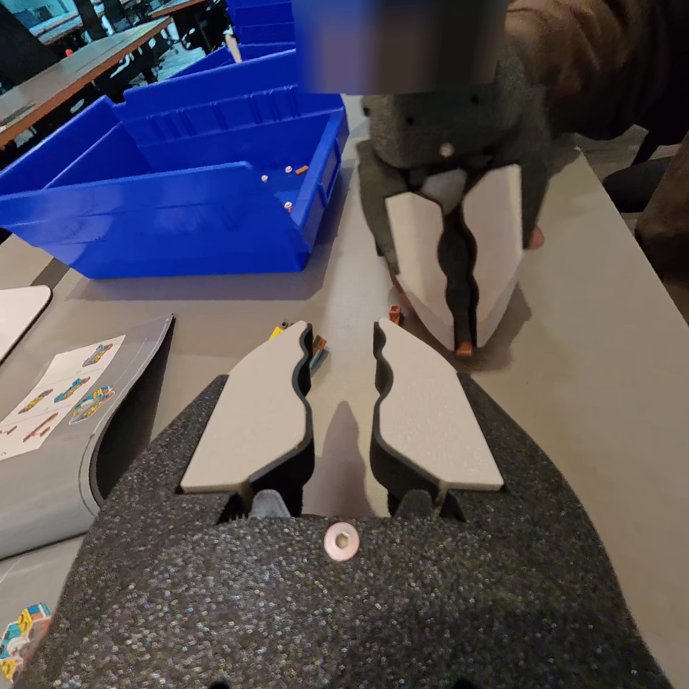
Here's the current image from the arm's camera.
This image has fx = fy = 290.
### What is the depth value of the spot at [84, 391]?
The camera is 218 mm from the spot at [84, 391].

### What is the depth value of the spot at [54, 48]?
The camera is 3353 mm from the spot at [54, 48].

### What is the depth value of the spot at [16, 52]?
The camera is 1905 mm from the spot at [16, 52].

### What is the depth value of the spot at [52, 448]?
The camera is 175 mm from the spot at [52, 448].

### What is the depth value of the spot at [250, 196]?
The camera is 193 mm from the spot at [250, 196].

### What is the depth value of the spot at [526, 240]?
The camera is 145 mm from the spot at [526, 240].

